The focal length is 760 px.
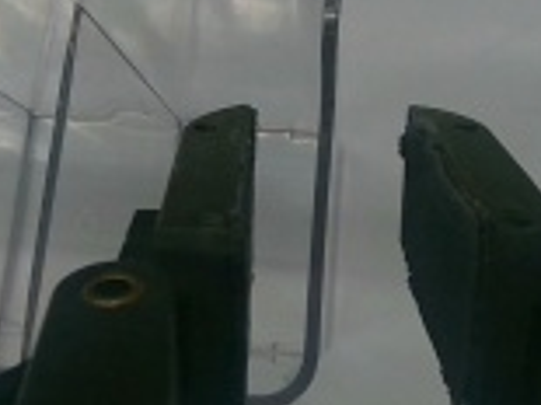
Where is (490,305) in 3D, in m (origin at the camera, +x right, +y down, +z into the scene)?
(0.021, 0.010, 0.075)

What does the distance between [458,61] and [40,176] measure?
11.5 cm

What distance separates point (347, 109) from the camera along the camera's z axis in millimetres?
196

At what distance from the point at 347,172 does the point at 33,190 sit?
3.27 inches

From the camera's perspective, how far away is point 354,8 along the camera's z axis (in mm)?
200

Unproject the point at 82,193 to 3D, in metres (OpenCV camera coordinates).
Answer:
(-0.050, -0.003, 0.200)

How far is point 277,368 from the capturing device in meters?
0.188

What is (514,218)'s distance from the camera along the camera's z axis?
7.6cm

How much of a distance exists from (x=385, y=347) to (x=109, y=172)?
83mm

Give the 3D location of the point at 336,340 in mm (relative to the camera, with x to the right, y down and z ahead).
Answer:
(16, 33, 189)

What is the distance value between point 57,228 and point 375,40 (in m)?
0.097

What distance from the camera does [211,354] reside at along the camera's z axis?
77 millimetres

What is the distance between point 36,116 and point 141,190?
0.036m

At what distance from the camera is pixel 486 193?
0.262 feet

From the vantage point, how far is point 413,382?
18.6 centimetres

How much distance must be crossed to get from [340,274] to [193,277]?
11.7 cm

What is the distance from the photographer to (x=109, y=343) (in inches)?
2.66

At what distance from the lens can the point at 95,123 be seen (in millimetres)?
203
